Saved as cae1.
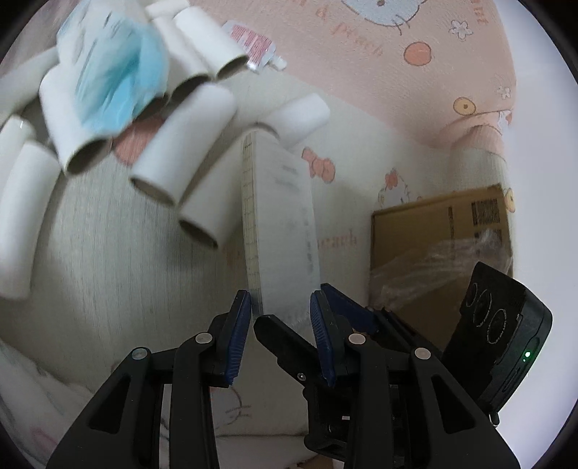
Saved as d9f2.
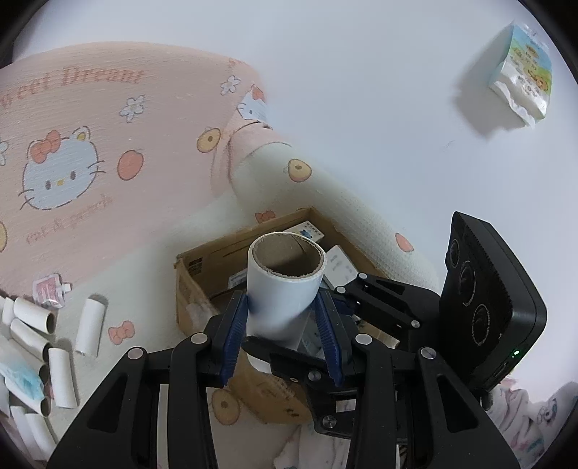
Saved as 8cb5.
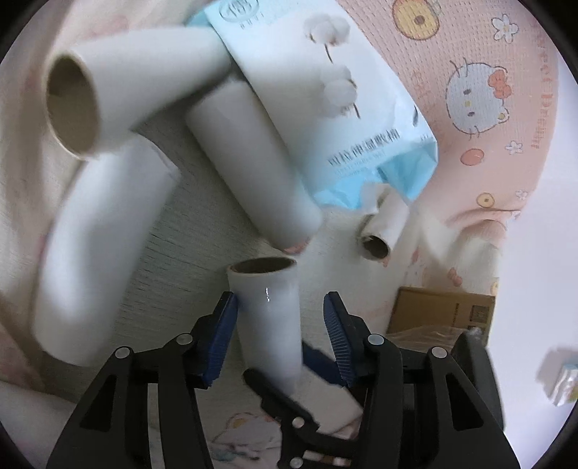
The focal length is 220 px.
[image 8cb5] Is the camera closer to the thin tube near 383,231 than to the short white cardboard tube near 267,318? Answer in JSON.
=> {"result": false}
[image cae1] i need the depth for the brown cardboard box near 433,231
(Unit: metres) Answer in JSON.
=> {"result_m": 0.224}
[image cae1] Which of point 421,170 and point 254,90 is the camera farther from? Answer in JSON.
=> {"result": "point 421,170"}
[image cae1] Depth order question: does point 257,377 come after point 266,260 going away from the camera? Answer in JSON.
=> {"result": true}
